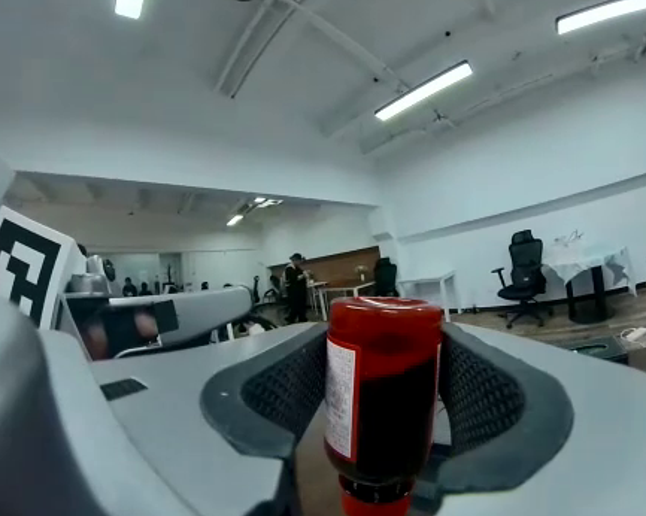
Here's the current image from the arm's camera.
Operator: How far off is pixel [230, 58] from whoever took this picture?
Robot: The distance between the lens and pixel [230, 58] is 2.02 m.
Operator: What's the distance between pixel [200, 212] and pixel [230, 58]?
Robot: As the crow flies, pixel [200, 212] to pixel [230, 58] is 5.90 m.
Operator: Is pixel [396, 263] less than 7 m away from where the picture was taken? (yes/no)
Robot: Yes
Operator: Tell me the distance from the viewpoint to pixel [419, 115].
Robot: Pixel [419, 115] has a depth from the camera of 3.08 m.
